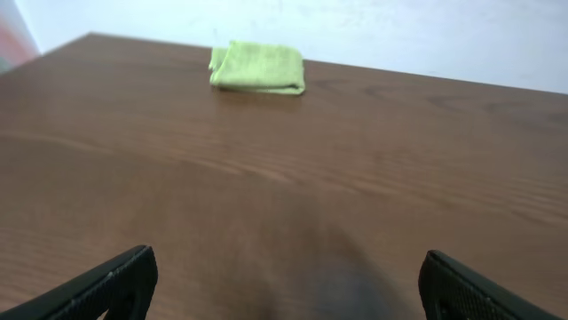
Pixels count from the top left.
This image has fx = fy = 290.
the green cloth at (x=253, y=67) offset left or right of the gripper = left: 0.05 meters
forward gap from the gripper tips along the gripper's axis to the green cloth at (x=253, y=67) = 0.42 meters
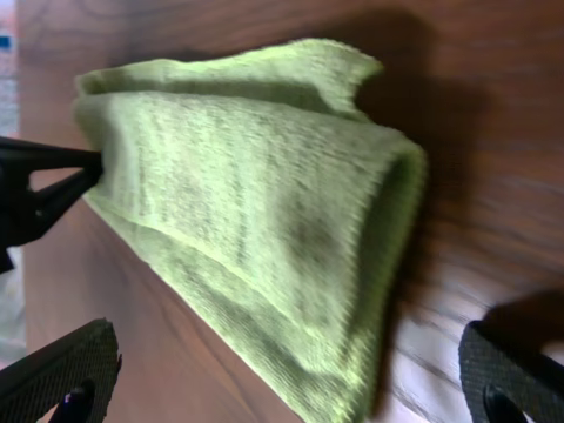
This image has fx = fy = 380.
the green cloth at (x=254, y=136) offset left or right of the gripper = left: 0.01 meters
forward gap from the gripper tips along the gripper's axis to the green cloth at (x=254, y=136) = 0.06 meters
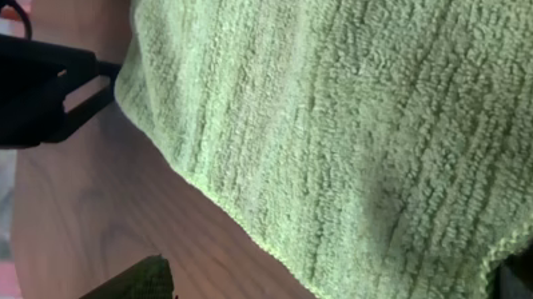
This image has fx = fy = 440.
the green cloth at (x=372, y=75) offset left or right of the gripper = right: 0.01 meters
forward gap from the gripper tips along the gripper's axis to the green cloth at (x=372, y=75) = 0.04 meters
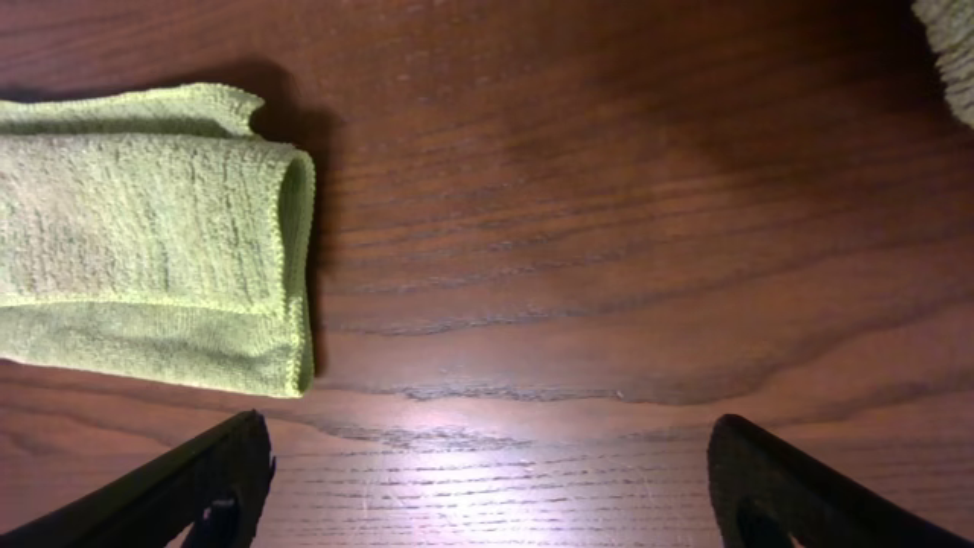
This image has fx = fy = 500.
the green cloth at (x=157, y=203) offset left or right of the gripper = left: 0.12 meters
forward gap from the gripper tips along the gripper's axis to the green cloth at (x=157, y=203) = 0.11 meters
